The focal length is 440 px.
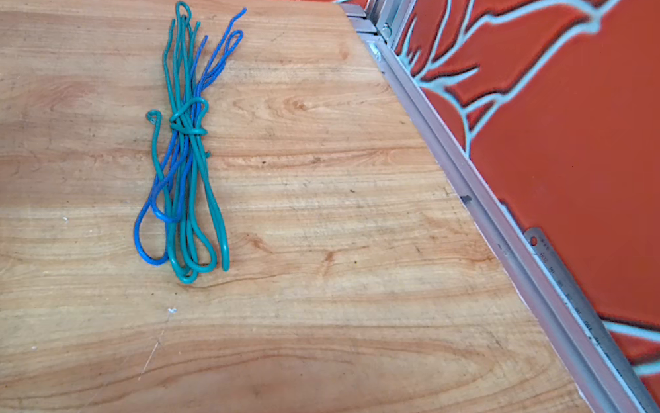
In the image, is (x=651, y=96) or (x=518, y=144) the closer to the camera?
(x=651, y=96)

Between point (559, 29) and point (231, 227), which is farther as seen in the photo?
point (559, 29)

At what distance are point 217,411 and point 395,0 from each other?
44.9 centimetres

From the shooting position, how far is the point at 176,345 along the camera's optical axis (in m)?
0.19

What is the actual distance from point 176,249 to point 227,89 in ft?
0.48

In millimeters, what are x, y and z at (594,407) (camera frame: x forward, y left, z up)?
(253, -128, -95)

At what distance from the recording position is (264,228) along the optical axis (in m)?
0.25

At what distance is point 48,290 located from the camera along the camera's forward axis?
18.0cm

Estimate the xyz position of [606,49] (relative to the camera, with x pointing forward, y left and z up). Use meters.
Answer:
(0.320, -0.164, 0.089)

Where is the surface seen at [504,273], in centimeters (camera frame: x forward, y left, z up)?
(29.8, -10.1, -3.9)

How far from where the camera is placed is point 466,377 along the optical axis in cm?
23.3

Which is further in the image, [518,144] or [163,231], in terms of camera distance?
[518,144]

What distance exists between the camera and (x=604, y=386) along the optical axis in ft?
0.98

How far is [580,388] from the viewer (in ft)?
0.85

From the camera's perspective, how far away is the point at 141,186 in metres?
0.24

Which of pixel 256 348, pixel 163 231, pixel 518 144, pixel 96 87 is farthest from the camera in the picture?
pixel 518 144

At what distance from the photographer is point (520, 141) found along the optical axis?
380 millimetres

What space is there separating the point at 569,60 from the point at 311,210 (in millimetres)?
205

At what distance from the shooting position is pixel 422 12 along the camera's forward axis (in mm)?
475

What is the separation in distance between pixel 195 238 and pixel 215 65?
15.8cm

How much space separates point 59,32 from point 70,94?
0.251 feet

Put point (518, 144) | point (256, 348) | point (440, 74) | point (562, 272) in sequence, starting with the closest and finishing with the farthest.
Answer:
point (256, 348) < point (562, 272) < point (518, 144) < point (440, 74)

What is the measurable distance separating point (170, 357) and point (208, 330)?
0.02 meters
